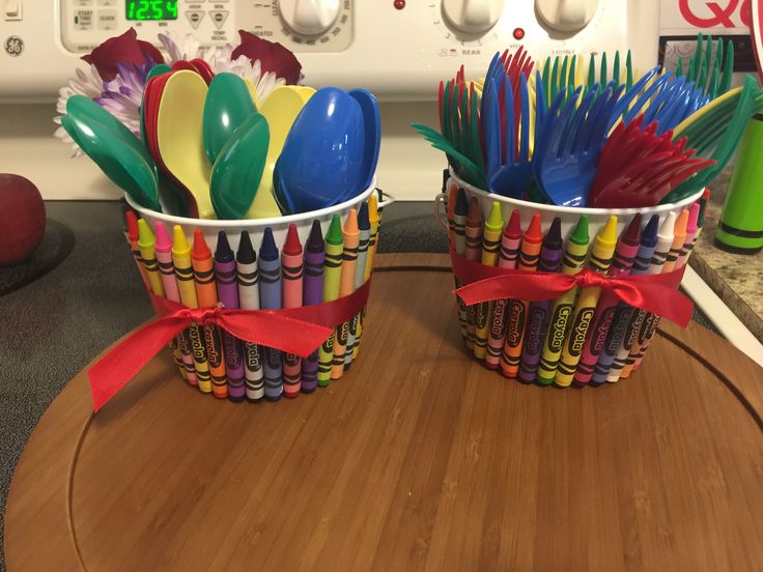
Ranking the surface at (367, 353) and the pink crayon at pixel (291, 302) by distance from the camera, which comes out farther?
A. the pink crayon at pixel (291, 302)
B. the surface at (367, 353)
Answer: B. the surface at (367, 353)
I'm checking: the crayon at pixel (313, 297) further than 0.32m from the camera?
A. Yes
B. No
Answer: A. Yes
